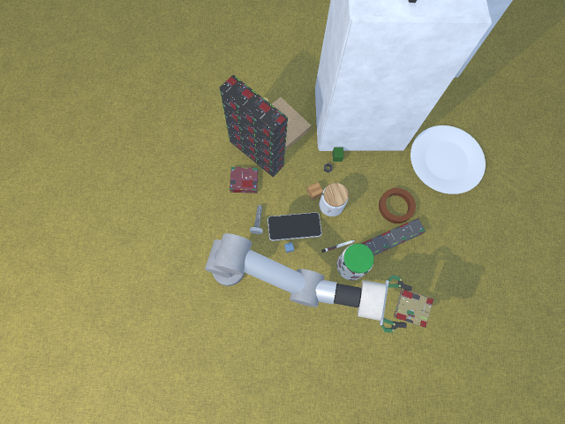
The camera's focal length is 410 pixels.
Operator: Please compare the cube at (314, 191) and the spot at (385, 289) and say which is nearer to the camera.
Robot: the spot at (385, 289)
Operator: Compute the depth of the box at (395, 237) in camera coordinates.
Robot: about 1.23 m
Operator: Which is nearer in depth, the spot at (510, 108) or the spot at (475, 301)?
Robot: the spot at (475, 301)
Operator: Guess how far the spot at (346, 143) is from the lens.
Robot: about 1.31 m
